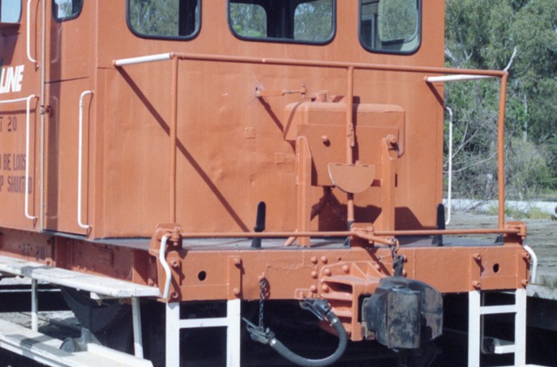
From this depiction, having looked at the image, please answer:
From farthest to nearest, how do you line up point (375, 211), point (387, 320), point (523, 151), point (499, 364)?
point (523, 151)
point (499, 364)
point (375, 211)
point (387, 320)

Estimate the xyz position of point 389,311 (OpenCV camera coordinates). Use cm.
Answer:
(58, 67, 518)

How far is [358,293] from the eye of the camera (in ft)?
17.6

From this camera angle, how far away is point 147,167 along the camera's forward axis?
6.03m

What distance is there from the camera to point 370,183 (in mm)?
5808

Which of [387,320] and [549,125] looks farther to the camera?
[549,125]

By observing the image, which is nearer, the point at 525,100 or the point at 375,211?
the point at 375,211

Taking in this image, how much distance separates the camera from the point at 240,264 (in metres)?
5.36

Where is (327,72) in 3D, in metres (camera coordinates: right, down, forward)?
(0.32, -0.74, 6.49)

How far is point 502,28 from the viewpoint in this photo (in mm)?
38373

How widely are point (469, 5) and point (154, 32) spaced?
33813 mm

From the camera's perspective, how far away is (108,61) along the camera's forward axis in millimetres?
5895

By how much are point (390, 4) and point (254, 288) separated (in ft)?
8.25

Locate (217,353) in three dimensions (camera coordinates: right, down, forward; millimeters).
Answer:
(-387, 1080, 6208)

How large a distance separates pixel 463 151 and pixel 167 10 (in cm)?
2040

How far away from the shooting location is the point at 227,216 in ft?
20.3

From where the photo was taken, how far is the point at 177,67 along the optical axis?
5330 mm

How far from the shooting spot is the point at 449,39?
38.7 meters

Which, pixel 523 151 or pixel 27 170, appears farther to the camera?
pixel 523 151

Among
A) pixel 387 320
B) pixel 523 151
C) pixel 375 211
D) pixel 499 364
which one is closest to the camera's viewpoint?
pixel 387 320

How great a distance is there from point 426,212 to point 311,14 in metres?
1.60

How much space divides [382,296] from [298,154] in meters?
1.04

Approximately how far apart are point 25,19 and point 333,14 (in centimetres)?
221
